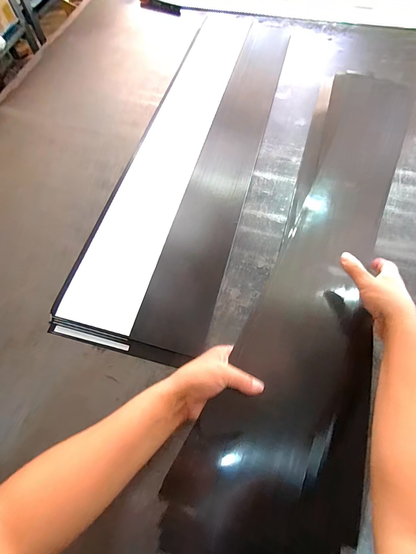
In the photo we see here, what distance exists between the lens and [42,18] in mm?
1489

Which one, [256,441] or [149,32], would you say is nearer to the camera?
[256,441]

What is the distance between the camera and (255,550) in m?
0.357

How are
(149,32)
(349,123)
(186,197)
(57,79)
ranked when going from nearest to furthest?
(186,197) < (349,123) < (57,79) < (149,32)

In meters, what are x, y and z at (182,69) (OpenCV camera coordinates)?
(-0.060, -0.494, 0.741)

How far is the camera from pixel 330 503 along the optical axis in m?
0.370

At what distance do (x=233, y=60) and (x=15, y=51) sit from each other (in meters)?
1.440

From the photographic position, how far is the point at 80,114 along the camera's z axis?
69.1 centimetres

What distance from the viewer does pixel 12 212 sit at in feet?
1.915

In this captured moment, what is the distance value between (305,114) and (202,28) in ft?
1.341

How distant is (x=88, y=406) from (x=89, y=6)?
1.077m

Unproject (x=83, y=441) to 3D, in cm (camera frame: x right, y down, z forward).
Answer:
(-12.3, 16.3, 30.9)

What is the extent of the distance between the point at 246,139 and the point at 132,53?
15.70 inches

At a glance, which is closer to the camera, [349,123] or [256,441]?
[256,441]

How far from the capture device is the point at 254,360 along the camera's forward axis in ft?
1.337

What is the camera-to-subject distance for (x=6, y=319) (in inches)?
19.70

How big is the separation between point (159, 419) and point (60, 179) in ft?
1.609

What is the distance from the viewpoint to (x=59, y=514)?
0.270 m

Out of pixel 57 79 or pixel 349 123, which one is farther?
pixel 57 79

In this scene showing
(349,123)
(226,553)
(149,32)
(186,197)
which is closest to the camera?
(226,553)

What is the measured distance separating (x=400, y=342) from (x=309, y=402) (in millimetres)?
130

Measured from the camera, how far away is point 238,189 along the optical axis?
58.5cm

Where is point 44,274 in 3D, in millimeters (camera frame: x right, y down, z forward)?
(-279, -4, 531)
